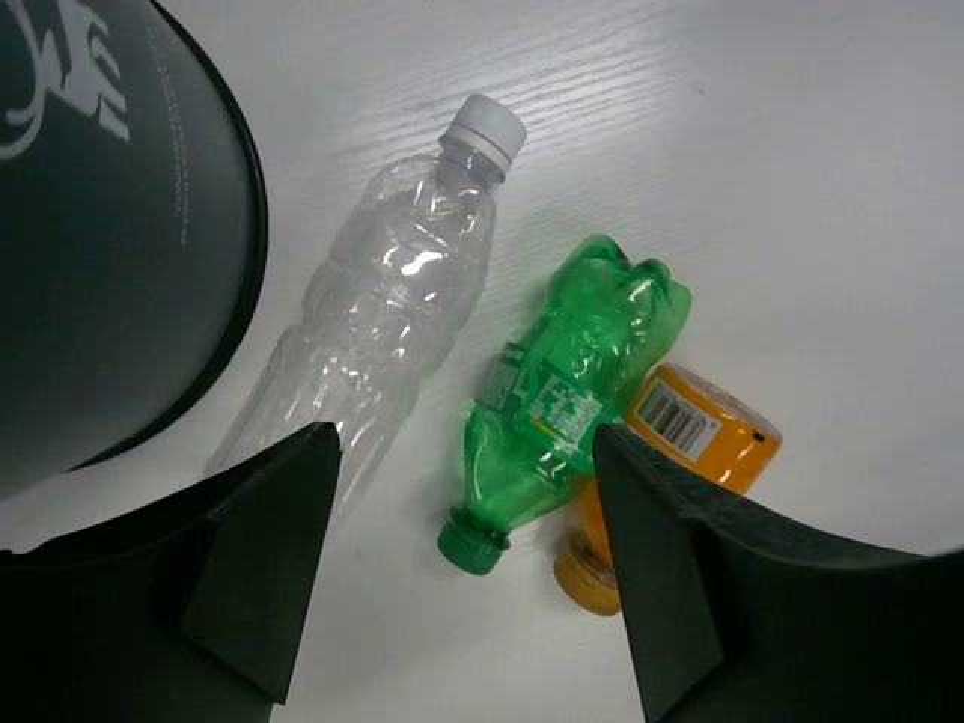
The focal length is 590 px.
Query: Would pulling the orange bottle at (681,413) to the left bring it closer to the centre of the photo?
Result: Yes.
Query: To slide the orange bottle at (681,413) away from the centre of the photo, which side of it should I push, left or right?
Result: Left.
